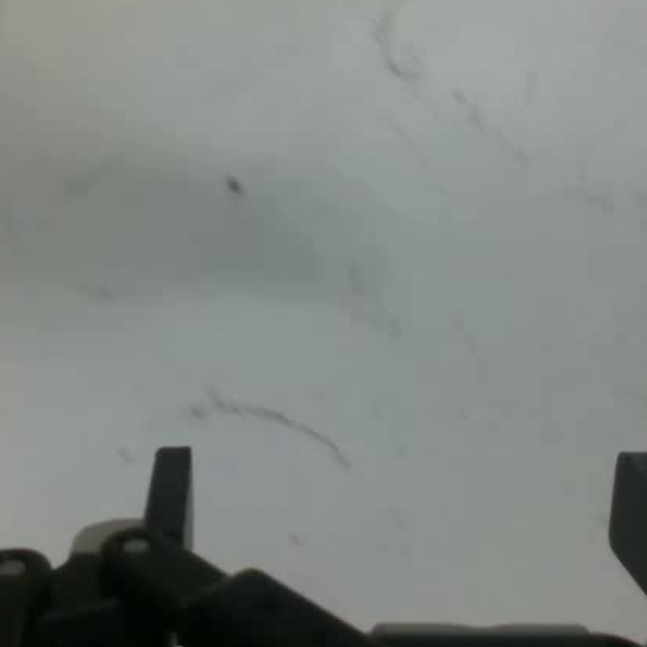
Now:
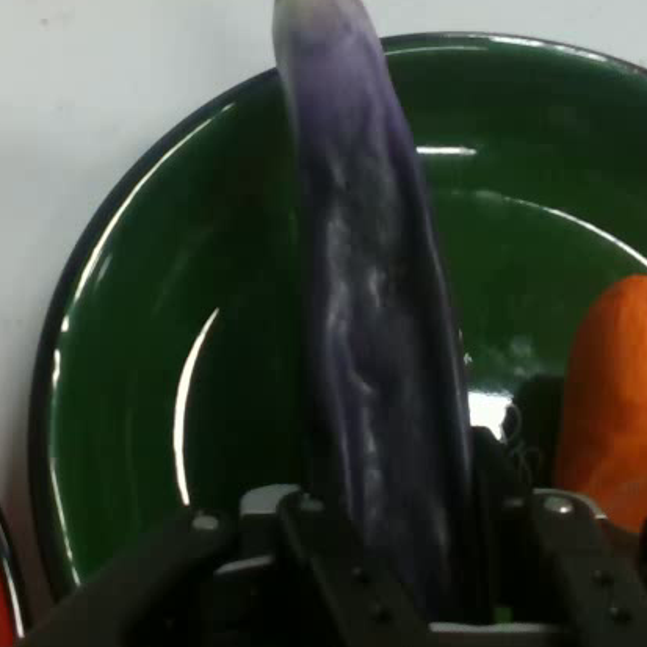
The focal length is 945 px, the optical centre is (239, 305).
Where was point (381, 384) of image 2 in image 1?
out of view
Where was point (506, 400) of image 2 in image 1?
out of view
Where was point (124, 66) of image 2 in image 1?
out of view
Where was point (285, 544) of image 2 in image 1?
on the gripper
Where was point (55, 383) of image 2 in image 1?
out of view
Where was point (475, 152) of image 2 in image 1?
out of view
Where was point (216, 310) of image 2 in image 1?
out of view
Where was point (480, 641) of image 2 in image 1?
on the gripper
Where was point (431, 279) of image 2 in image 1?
out of view
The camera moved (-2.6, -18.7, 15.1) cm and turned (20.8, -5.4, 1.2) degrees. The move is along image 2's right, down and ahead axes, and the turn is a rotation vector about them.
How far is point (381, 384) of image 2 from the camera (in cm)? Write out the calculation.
Same point in image 1: out of view, so can't triangulate
Estimated depth ≈ 16.6 cm
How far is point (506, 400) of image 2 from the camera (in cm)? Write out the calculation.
Same point in image 1: out of view, so can't triangulate
Estimated depth ≈ 25.4 cm
